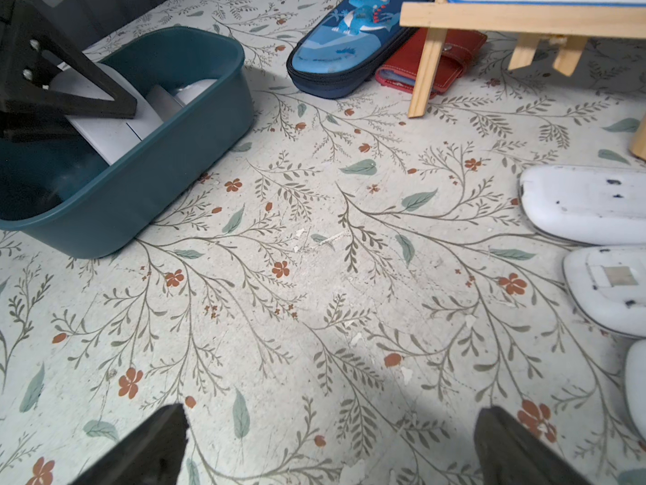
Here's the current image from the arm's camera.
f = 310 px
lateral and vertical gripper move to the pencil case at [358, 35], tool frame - right 2.4 cm, up 13.1 cm
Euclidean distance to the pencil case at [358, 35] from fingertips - 36.0 cm
